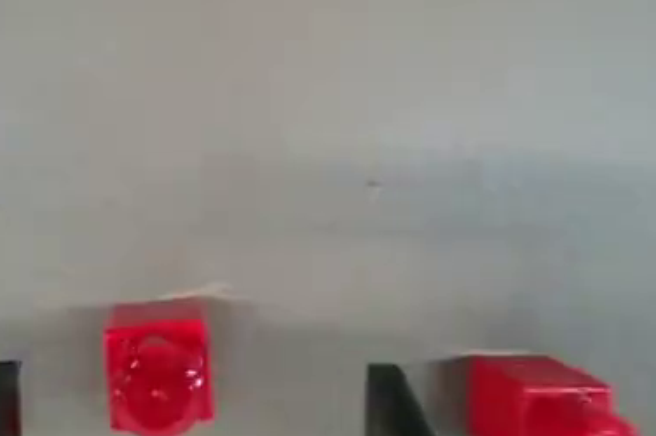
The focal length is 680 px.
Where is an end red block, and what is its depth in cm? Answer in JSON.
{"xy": [161, 377], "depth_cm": 19.5}
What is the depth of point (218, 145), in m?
0.24
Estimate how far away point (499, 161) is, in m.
0.25
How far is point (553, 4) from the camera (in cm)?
25.2
